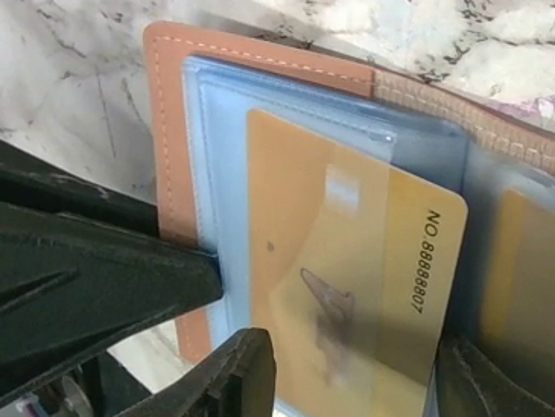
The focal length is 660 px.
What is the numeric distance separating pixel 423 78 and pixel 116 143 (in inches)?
5.47

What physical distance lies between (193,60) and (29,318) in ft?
0.26

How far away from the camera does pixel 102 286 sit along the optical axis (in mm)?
174

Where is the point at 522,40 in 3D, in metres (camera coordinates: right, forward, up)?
(0.042, 0.109, 0.029)

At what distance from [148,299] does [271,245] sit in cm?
4.0

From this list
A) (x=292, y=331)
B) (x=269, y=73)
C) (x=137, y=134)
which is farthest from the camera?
(x=137, y=134)

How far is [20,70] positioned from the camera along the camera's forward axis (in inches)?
10.98

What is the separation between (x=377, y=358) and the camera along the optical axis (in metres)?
0.15

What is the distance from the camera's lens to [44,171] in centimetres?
18.1

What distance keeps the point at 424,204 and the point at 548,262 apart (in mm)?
25

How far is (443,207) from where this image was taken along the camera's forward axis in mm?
118

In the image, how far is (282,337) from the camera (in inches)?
6.79

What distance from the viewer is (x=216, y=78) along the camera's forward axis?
0.493ft

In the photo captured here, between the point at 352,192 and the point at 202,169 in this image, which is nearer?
the point at 352,192

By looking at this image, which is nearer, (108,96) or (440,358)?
(440,358)

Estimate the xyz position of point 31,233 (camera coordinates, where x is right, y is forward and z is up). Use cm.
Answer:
(-5.6, 16.3, -0.6)

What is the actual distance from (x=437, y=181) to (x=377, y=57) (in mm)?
30

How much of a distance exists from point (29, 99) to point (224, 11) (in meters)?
0.14

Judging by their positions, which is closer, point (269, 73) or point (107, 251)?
point (269, 73)

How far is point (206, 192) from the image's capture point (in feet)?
0.55

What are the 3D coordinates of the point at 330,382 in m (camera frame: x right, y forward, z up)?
(0.014, 0.165, -0.044)

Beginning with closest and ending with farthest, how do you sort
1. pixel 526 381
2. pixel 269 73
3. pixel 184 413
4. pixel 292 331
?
pixel 184 413
pixel 526 381
pixel 269 73
pixel 292 331

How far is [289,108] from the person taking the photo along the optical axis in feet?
0.45
